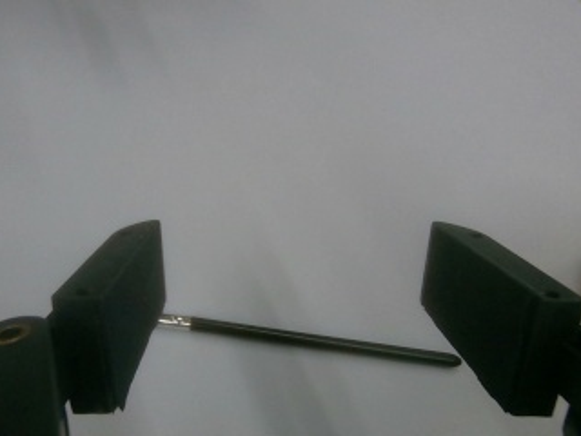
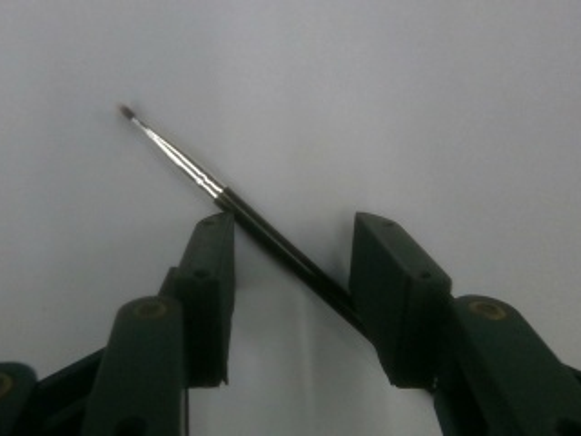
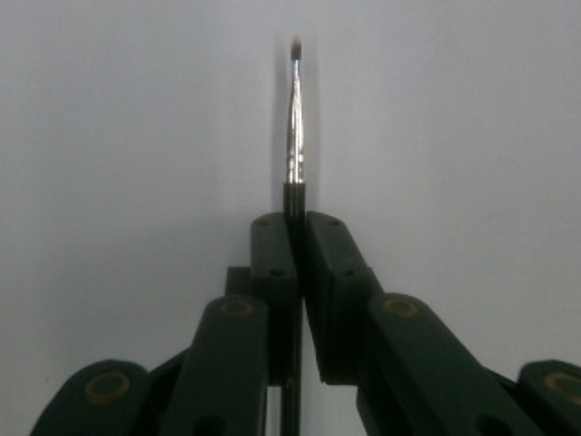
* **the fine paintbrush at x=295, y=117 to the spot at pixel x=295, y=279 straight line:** 5.7 cm
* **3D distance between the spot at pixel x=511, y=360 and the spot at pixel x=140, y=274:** 12.0 cm
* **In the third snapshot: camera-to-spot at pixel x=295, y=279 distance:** 7.9 cm
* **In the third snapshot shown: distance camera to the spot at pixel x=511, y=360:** 13.2 cm
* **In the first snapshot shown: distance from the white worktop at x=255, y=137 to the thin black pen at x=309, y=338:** 11.9 cm
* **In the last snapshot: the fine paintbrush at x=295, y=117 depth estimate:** 11.7 cm
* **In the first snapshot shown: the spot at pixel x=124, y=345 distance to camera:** 6.9 cm
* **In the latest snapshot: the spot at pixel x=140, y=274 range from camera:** 11.7 cm
